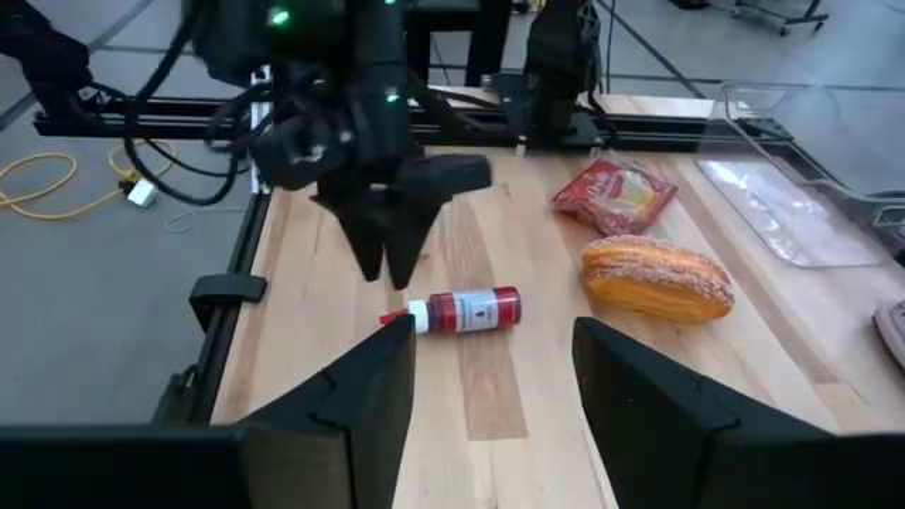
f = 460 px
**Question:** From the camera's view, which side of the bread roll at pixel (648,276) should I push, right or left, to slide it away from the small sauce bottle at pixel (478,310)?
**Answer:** left

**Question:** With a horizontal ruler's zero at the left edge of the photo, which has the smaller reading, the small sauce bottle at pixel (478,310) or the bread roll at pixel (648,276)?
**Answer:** the small sauce bottle

